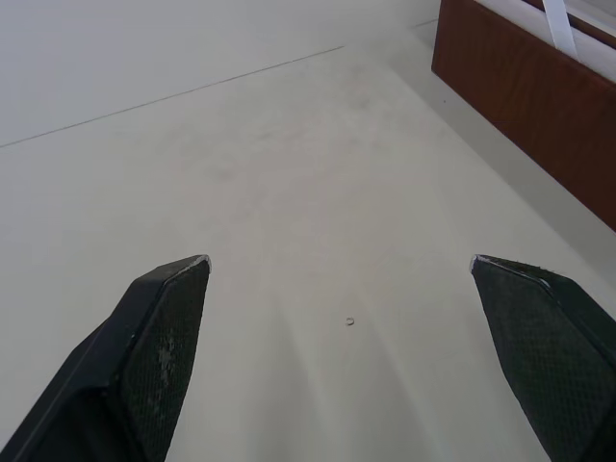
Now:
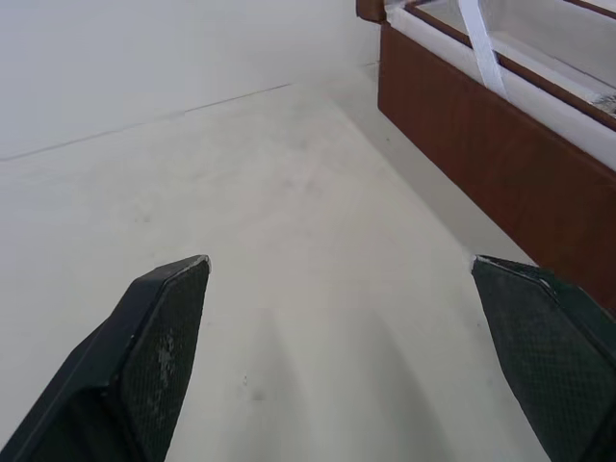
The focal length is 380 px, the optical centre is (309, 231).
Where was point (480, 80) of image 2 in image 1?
[550, 41]
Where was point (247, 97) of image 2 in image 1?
[302, 60]
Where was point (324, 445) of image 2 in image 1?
[407, 364]
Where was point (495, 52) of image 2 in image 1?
[568, 14]
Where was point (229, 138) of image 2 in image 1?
[289, 100]
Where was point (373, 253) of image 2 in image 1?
[438, 206]
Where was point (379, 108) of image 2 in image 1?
[434, 71]
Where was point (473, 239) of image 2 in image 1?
[531, 194]
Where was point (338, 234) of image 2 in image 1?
[403, 189]
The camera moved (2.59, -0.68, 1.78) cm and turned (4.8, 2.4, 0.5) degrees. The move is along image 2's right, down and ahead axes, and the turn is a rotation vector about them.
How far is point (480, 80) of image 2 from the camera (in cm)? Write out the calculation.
In image 1: (550, 41)
Lens distortion: small
Corrected for the turn = (550, 41) rotated by (-4.8, -2.4, -0.5) degrees = (519, 81)
Parallax in x = 519 − 480 = 39 px
Pixels from centre = 519 − 309 = 210 px
Depth = (focal length × move right − pixels from centre × move ahead) / parallax = (380 × 2.59 − 210 × 1.78) / 39 = (984.2 − 373.8) / 39 = 610.4 / 39 = 15.7 cm
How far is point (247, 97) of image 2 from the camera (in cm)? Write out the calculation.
In image 1: (302, 60)
Lens distortion: small
Corrected for the turn = (302, 60) rotated by (-4.8, -2.4, -0.5) degrees = (285, 97)
Parallax in x = 285 − 247 = 38 px
Pixels from centre = 285 − 309 = -24 px
Depth = (focal length × move right − pixels from centre × move ahead) / parallax = (380 × 2.59 − (-24) × 1.78) / 38 = (984.2 − (-42.72)) / 38 = 1026.92 / 38 = 27.0 cm
